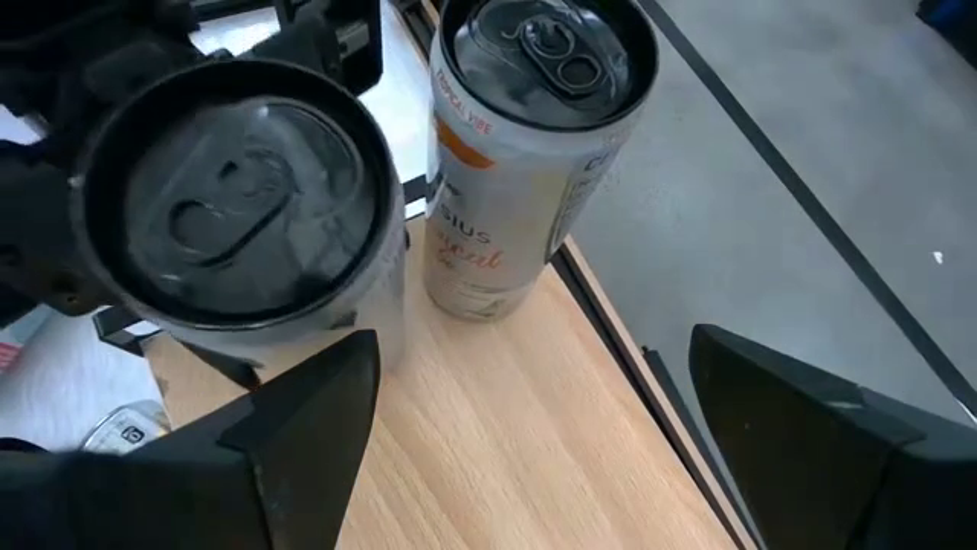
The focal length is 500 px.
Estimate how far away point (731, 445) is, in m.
0.090
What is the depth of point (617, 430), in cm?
24.4
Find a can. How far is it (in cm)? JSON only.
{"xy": [544, 63], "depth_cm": 12.8}
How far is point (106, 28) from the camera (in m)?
0.149
